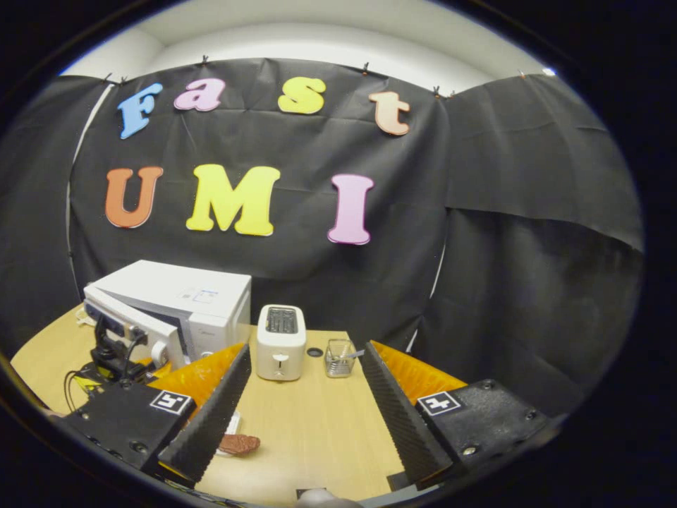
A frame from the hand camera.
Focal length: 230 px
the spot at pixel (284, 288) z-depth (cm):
87
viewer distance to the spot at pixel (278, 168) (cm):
80
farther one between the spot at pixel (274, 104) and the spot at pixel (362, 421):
spot at pixel (274, 104)
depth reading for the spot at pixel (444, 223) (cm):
92
